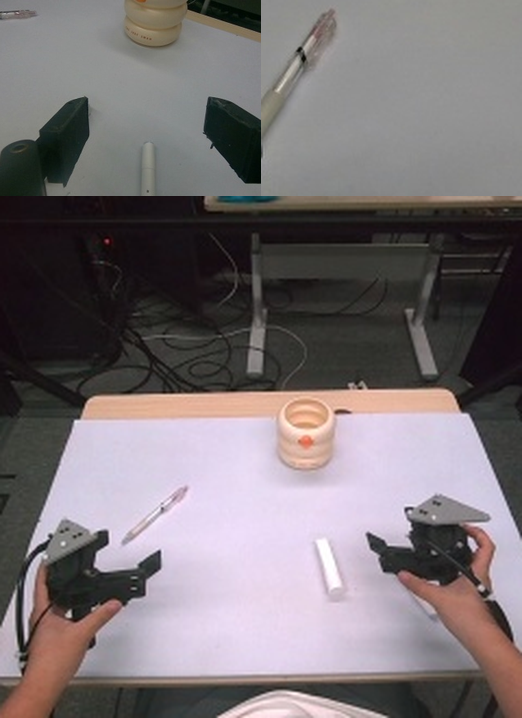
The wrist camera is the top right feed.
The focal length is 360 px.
Where along the depth axis is the spot at (337,143), counting from the camera?
21.7 cm.
In this picture, how far from the camera is the spot at (328,24)?
27.6 cm.
Check: the spot at (415,2) nearer than 77 cm to camera?
Yes.
